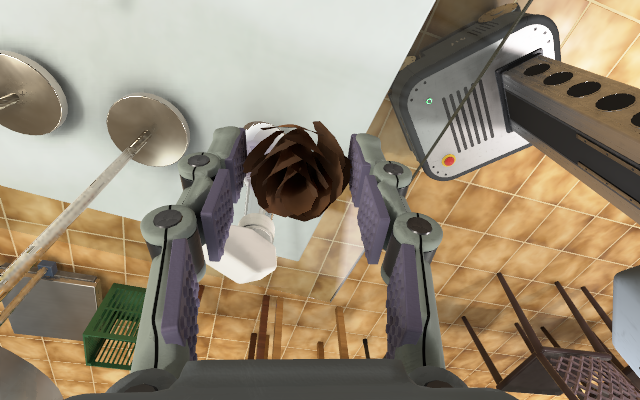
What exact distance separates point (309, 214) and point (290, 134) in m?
0.037

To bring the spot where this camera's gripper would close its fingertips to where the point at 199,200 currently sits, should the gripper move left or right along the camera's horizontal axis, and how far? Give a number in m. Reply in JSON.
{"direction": "left", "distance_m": 0.029}

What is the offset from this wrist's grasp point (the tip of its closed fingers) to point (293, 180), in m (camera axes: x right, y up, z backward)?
(-0.003, -0.003, -0.008)

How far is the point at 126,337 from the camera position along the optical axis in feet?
4.984

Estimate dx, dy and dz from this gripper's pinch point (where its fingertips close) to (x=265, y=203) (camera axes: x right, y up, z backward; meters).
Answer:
(-0.015, -0.014, -0.005)

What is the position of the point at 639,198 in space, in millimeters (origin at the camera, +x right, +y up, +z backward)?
(599, 3, -604)

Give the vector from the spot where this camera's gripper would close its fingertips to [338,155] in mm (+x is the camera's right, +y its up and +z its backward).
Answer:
(18, 8, -5)

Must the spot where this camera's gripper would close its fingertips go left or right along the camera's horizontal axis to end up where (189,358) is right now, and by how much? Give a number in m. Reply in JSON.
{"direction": "left", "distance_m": 0.021}

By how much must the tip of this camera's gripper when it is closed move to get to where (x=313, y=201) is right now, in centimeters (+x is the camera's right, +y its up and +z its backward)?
(0.7, -1.3, 0.2)

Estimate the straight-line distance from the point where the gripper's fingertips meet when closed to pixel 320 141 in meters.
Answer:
0.029

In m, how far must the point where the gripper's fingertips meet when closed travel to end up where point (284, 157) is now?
0.009

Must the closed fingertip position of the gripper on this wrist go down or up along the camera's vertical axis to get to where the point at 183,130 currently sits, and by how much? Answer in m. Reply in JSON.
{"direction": "up", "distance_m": 0.079}

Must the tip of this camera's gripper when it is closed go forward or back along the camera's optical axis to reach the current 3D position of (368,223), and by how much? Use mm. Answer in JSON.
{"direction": "back", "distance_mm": 27}

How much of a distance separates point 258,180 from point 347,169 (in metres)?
0.041

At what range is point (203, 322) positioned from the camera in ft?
6.392

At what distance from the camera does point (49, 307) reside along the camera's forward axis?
5.517 ft

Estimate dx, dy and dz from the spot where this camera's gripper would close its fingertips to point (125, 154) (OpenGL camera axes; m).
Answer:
(-0.210, 0.039, -0.224)

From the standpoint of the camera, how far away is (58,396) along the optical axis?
0.567 feet

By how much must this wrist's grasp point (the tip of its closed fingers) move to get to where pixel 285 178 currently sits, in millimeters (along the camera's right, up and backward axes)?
(-5, -3, 6)

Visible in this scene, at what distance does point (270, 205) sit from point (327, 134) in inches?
1.55
